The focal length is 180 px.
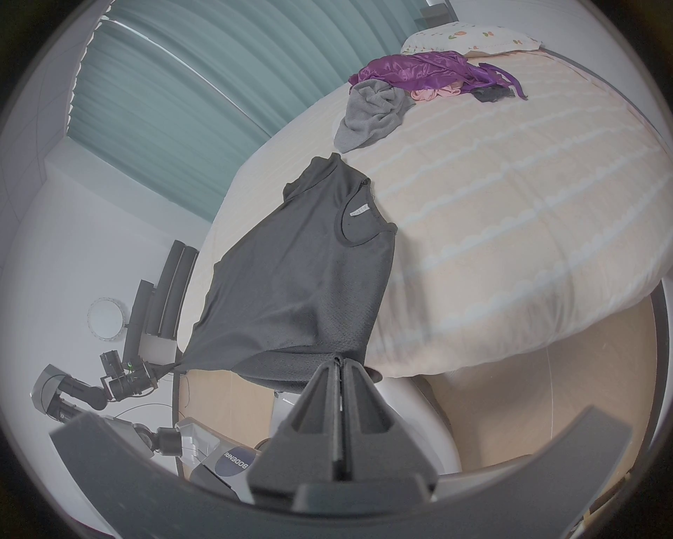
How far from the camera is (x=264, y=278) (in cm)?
37.6

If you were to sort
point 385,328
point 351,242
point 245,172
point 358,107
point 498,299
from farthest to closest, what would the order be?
point 245,172, point 358,107, point 351,242, point 385,328, point 498,299

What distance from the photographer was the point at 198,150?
1.355 metres

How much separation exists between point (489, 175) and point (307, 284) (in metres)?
0.322

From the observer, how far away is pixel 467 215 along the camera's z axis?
0.660 feet

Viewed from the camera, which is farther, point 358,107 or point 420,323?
point 358,107

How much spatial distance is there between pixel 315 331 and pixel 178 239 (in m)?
2.683

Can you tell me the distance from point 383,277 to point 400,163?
240mm

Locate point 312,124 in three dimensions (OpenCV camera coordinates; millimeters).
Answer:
(-114, -685, 712)

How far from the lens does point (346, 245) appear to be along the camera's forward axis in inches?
10.21

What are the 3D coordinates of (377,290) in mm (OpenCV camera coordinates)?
(45, 23, 197)

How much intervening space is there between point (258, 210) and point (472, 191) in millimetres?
615

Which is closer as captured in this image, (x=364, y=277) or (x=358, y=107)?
(x=364, y=277)

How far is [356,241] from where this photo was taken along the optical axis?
25.4cm

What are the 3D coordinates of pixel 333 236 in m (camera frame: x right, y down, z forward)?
(-0.005, -0.054, 0.292)

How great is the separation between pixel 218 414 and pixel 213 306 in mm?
1248

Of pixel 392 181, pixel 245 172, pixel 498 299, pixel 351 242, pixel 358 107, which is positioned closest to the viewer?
pixel 498 299

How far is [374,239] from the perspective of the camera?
23.6 cm

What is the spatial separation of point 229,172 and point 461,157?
7.071 ft

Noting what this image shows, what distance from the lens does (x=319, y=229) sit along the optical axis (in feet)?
1.092

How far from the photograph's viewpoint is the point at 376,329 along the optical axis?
22.1cm

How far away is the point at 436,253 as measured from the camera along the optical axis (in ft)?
0.692

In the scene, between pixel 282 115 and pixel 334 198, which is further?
pixel 282 115
